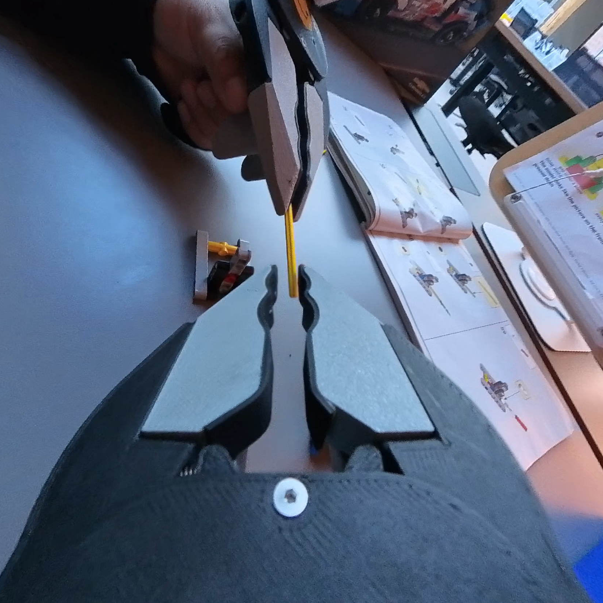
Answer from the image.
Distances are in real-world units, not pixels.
Measured point to point, the spot at pixel <82, 179> and the spot at pixel <564, 258> are 50.4 cm apart.
The spot at pixel <82, 179> is at a depth of 18.8 cm.
In this image, the depth of the spot at pixel <375, 250> is roughly 31.4 cm.
The depth of the spot at pixel <23, 77> is 19.8 cm.
The nearer to the camera, of the spot at pixel <392, 150> and the spot at pixel <602, 94>, is the spot at pixel <392, 150>.
The distance from the camera to the spot at pixel <564, 258> comes out to 37.3 cm.
